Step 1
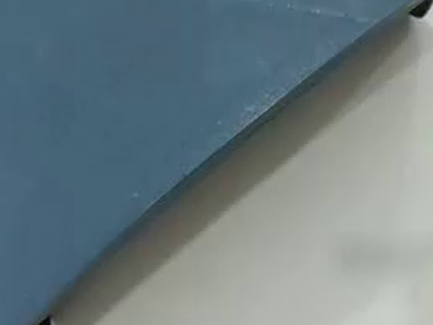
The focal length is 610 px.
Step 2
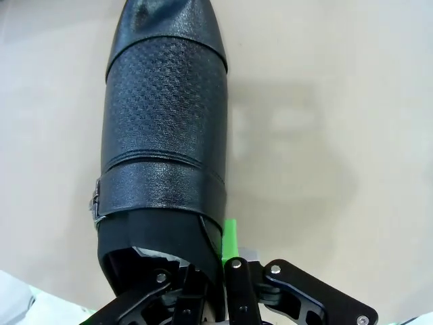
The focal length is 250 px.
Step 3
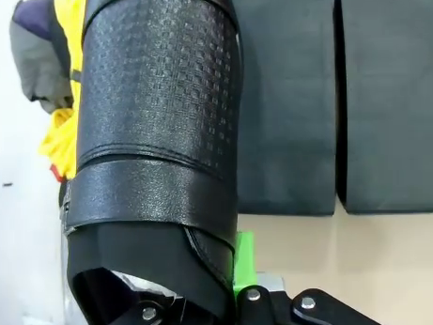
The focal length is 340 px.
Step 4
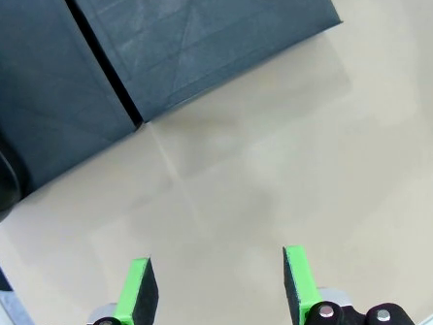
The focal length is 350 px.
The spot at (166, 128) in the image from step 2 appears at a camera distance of 112 mm.
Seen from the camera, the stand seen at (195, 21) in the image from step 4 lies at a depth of 300 mm.
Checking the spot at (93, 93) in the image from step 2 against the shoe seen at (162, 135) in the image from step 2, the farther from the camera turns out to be the spot at (93, 93) in the image from step 2.
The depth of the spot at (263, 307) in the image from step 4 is 384 mm.
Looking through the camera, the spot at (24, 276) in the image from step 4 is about 384 mm away.
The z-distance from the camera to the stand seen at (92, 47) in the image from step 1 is 218 mm.
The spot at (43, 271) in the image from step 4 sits 384 mm from the camera.
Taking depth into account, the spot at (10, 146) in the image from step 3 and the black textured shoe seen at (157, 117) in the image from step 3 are 1894 mm apart.
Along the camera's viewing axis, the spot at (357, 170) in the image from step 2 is 181 mm out.
